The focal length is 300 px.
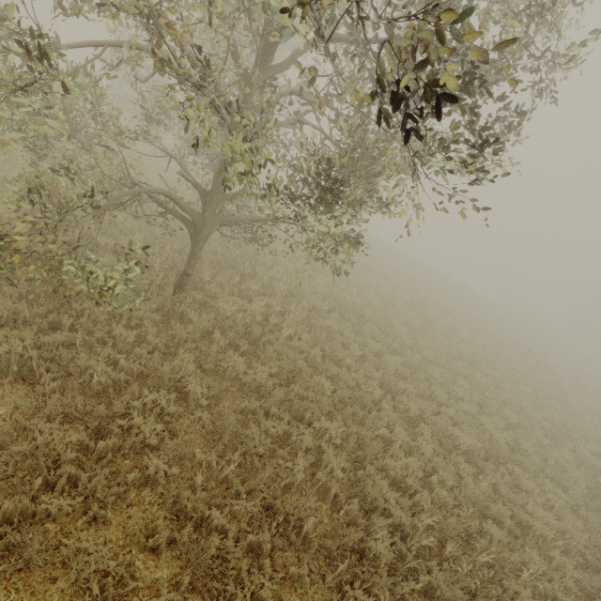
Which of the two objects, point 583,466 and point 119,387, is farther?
point 583,466

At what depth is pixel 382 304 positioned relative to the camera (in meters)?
14.4

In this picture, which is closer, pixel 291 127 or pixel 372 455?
pixel 372 455

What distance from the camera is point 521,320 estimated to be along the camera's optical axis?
33.5 m

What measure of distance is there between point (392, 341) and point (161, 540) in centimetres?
994

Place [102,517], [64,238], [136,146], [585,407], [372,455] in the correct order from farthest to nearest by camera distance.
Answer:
[585,407]
[136,146]
[372,455]
[64,238]
[102,517]

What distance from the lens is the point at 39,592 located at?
2975 millimetres

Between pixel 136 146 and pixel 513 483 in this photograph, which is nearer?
pixel 513 483

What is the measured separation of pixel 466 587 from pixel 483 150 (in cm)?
647

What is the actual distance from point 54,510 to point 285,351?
4.75 meters

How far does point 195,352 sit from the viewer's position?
6.09 meters

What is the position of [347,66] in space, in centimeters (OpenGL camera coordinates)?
(87, 430, -552)

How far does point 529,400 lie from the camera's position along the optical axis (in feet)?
43.5

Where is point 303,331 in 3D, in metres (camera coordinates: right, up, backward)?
(0.10, -0.92, -9.05)

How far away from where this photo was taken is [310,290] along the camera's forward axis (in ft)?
37.3

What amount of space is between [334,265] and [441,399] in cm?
578

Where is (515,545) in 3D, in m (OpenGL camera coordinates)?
(4.35, -4.96, -6.09)

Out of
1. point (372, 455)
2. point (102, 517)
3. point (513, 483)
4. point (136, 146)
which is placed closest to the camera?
point (102, 517)

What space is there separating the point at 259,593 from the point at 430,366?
9.66 metres

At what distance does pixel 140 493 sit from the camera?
403 centimetres

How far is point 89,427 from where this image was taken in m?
4.38

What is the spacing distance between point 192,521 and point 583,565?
360 inches

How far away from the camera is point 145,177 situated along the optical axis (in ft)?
42.2
